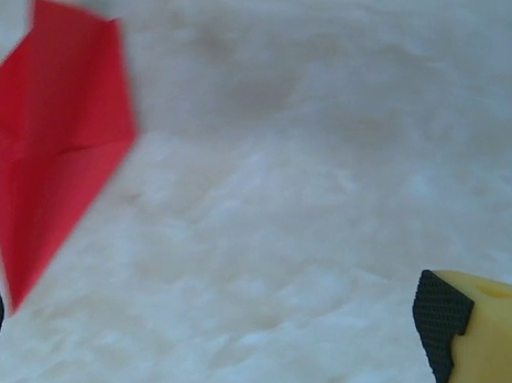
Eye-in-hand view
How far past the fingertips, in the pointing direction, is the paper plane located at [53, 146]? 7.3 inches.
Would you say the paper plane located at [53, 146] is left or right of the gripper? Left.
